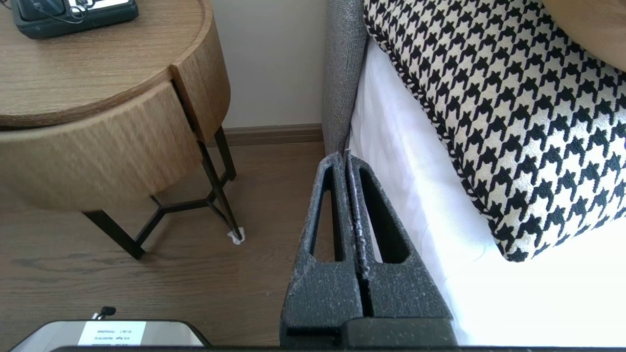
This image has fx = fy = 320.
**Question:** How far off is the point at (167, 217) from whoever took this picture? Tell me briefly.
**Answer:** 108.4 cm, roughly.

**Question:** What's the camera's distance to the point at (412, 201)? Tell me briefly.
**Answer:** Its depth is about 32.1 cm.

**Question:** Of the point at (525, 231) and the point at (123, 291), which lies nearer to the camera? Tell me briefly.
**Answer:** The point at (525, 231) is nearer.

